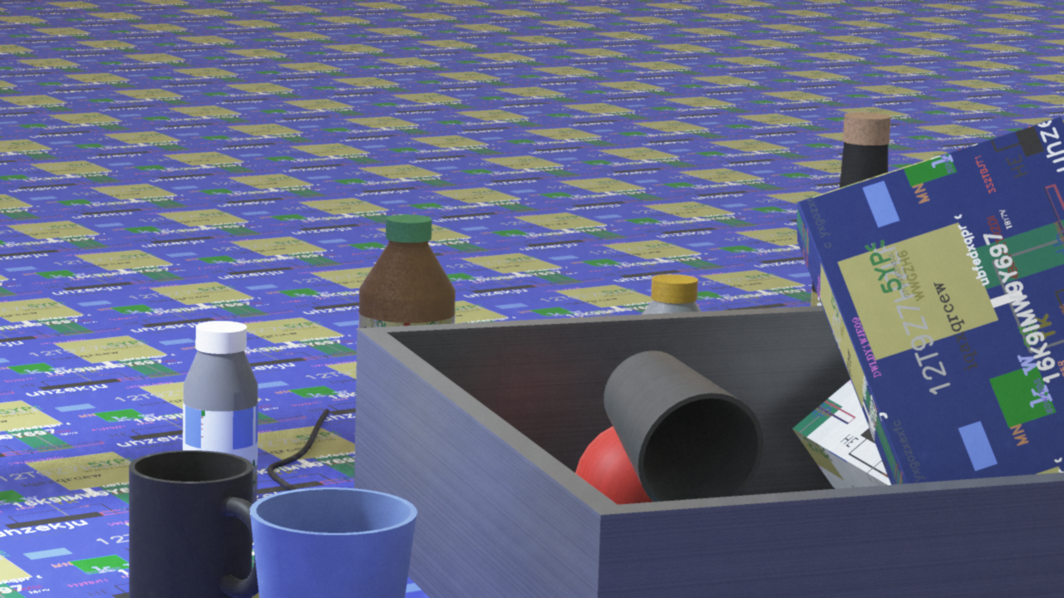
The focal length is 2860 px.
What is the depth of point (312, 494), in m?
1.41
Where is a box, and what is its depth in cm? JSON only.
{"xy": [952, 306], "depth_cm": 154.6}
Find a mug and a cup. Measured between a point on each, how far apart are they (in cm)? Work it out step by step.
Mug: at (191, 526), depth ≈ 152.0 cm
Cup: at (689, 437), depth ≈ 157.6 cm
Difference in the image plane ≈ 27.2 cm
Depth difference = 157.6 - 152.0 = 5.6 cm
Straight-line distance = sqrt(difference in the image plane^2 + depth difference^2) = sqrt(27.2^2 + 5.6^2) = 27.8 cm
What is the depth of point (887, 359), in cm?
153.8
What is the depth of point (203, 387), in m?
1.70
